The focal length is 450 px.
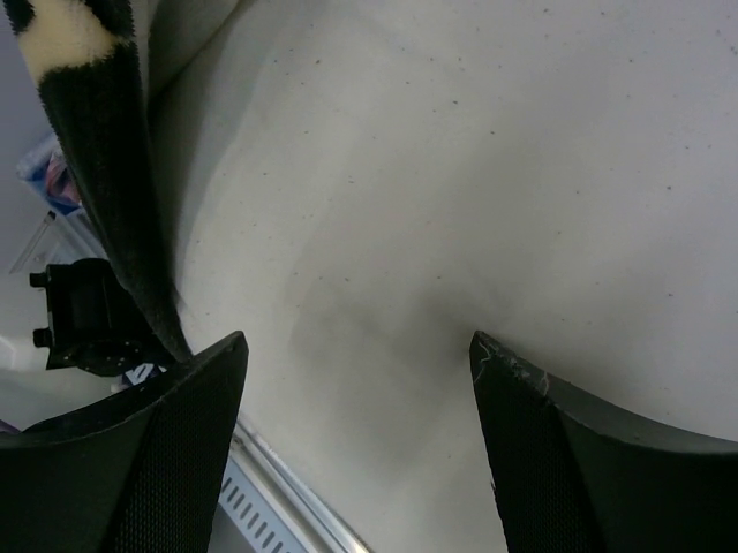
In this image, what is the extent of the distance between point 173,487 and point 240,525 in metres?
0.377

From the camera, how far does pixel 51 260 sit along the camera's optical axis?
595 millimetres

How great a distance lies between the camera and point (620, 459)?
6.3 cm

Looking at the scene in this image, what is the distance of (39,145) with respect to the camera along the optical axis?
54.7 centimetres

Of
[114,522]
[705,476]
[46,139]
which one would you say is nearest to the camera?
[705,476]

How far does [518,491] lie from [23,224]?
710mm

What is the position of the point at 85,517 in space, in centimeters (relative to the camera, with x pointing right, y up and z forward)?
(-4.0, -3.4, 6.3)

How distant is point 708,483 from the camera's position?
49 mm

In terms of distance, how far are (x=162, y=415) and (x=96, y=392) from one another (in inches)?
20.44

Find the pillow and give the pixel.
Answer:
(102, 138)

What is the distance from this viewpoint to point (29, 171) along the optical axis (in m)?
0.543

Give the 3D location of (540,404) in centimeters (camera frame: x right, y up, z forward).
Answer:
(3.5, -2.5, 9.2)

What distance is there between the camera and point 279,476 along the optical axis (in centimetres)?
40.5

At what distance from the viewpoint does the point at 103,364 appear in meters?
0.371

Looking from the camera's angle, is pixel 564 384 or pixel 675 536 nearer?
pixel 675 536

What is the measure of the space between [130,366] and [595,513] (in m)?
0.416

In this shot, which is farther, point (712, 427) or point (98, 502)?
point (712, 427)

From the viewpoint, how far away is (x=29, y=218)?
0.597 meters
